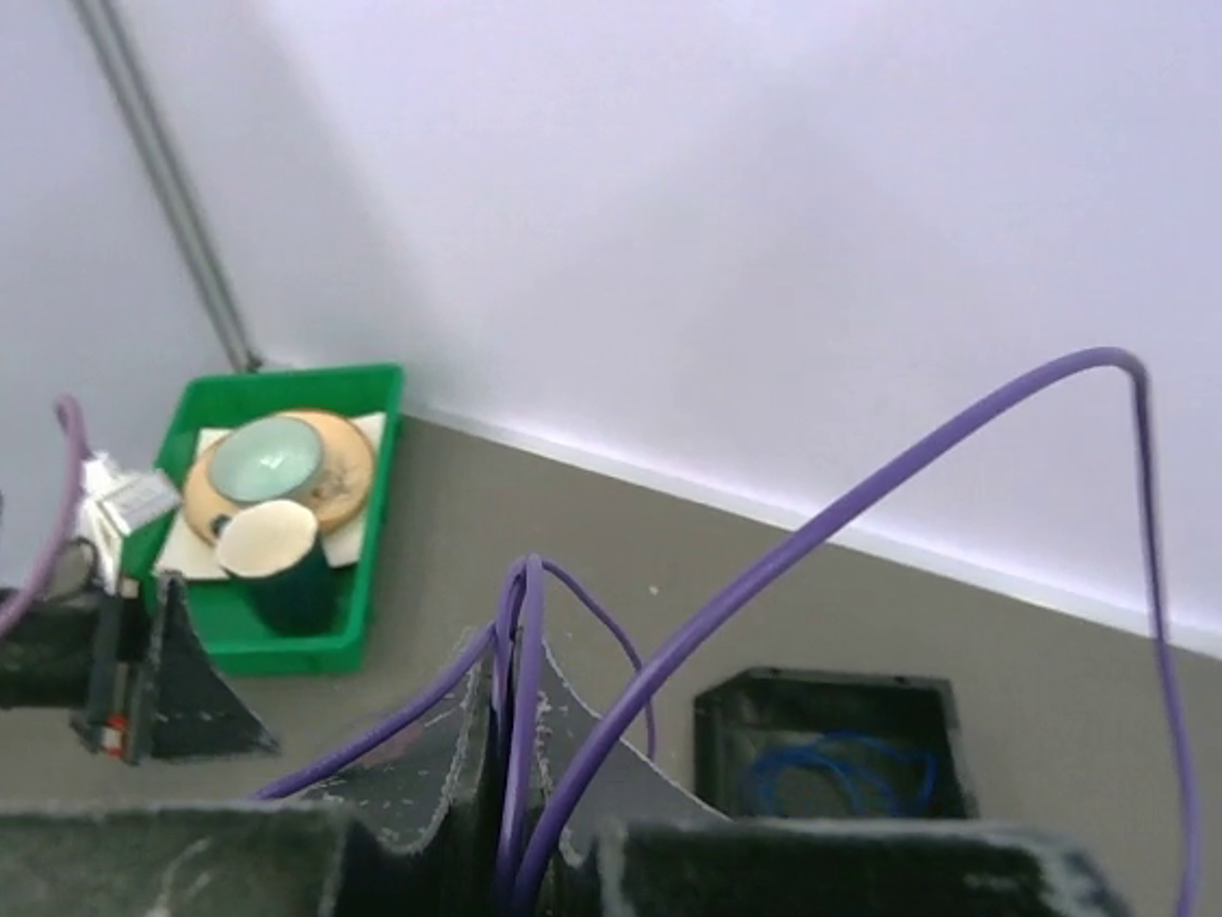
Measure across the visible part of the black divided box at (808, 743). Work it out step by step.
Actual span ~ 18.3 cm
Edges: (694, 743), (958, 743)
Span in pixels = 958 - 694 = 264 px
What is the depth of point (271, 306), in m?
1.015
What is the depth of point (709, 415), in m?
0.808
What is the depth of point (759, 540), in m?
0.811
